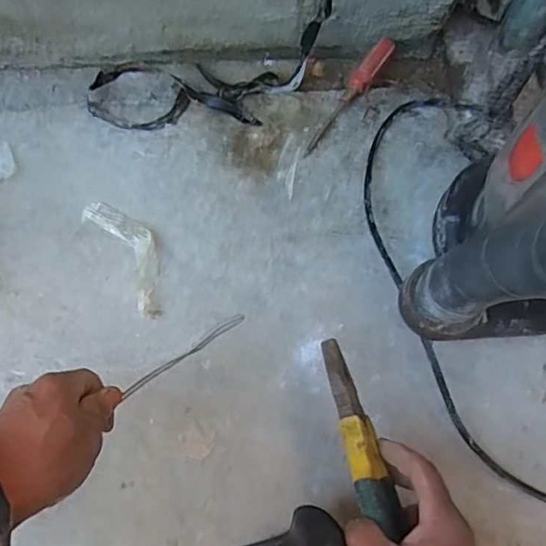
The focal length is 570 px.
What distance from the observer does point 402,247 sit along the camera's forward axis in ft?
1.843

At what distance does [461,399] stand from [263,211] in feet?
0.856

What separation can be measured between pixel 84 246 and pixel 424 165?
35.2cm

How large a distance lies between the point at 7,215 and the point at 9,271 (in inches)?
2.27

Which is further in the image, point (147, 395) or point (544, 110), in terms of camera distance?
point (147, 395)

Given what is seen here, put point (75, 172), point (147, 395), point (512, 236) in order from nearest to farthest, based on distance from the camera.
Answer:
1. point (512, 236)
2. point (147, 395)
3. point (75, 172)

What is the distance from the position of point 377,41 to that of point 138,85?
0.261 m

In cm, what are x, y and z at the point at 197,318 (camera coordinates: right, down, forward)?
(-7.2, 4.3, 55.0)

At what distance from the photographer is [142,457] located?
0.515 meters

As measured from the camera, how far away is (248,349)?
0.540 meters

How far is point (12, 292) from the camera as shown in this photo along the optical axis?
557mm

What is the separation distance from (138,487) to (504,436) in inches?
13.15

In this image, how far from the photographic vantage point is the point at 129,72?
0.623 metres

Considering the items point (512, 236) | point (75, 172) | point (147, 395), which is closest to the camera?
point (512, 236)

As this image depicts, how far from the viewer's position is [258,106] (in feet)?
1.963

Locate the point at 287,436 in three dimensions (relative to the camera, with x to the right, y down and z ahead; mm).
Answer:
(14, 150, 524)

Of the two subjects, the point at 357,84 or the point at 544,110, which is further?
the point at 357,84

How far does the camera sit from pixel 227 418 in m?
0.525

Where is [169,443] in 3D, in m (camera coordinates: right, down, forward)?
(-0.094, 0.154, 0.518)

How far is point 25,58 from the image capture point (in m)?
0.607

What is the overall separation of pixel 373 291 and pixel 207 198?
190mm

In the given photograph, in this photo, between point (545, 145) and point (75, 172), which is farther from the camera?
point (75, 172)

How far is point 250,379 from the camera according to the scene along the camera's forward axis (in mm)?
533
